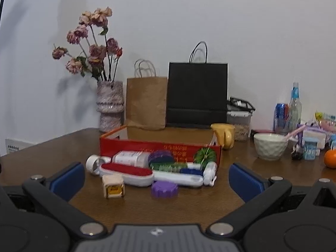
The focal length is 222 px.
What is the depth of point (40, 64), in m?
1.211
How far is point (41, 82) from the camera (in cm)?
122.1
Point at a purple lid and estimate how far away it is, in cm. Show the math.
Location: (164, 189)
Edge pixels: (150, 189), (178, 190)
Apparent size = √((178 − 150)² + (190 − 189)²) = 28 px
True size ≈ 5.4 cm
Distance from the camera = focal length × true size ÷ apparent size = 222 × 5.4 ÷ 28 = 42.8 cm
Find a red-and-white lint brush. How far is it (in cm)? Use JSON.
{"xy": [127, 172], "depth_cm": 46.7}
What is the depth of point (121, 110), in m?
1.033
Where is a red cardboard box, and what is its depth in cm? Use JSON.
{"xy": [159, 145], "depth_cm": 56.8}
